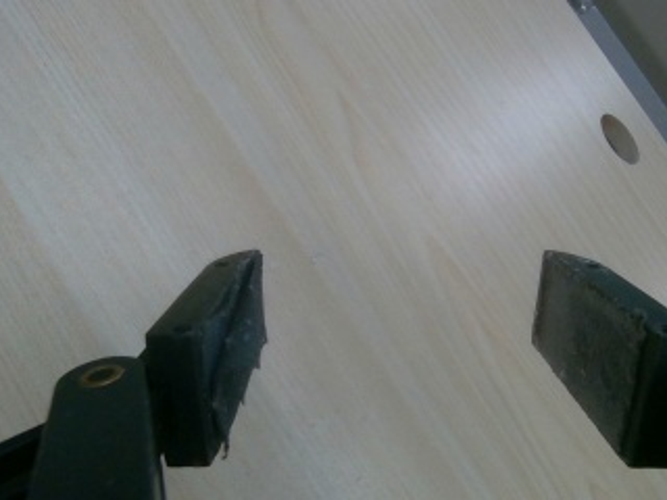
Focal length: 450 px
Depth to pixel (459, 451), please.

19.5 centimeters.

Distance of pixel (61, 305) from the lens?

14.7 centimeters.

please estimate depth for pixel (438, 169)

25.4 centimeters.

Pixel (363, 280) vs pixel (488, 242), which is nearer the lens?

Pixel (363, 280).

